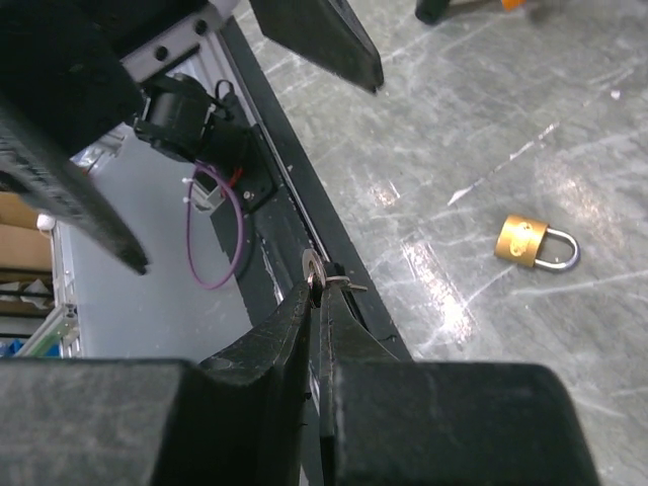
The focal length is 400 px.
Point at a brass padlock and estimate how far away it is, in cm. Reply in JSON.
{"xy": [522, 233], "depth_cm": 31.5}
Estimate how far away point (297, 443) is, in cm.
9.0
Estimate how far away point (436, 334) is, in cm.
35.0
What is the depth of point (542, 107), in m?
0.34
